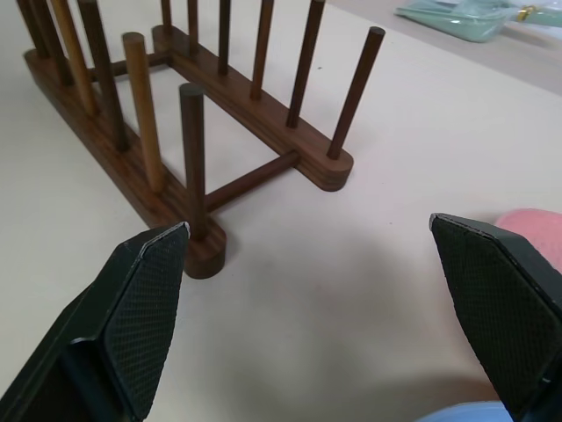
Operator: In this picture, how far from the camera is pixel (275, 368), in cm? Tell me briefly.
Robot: Measured from the camera, pixel (275, 368) is 15 cm away.
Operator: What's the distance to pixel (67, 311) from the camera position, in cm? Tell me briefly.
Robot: The image puts pixel (67, 311) at a depth of 6 cm.
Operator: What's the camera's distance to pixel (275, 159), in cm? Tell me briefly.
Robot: From the lens, pixel (275, 159) is about 22 cm away.
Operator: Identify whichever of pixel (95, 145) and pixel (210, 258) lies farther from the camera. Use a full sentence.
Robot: Between pixel (210, 258) and pixel (95, 145), the one that lies farther from the camera is pixel (95, 145).
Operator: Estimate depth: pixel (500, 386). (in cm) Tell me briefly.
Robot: The image puts pixel (500, 386) at a depth of 7 cm.
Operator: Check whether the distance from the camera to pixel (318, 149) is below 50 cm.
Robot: yes
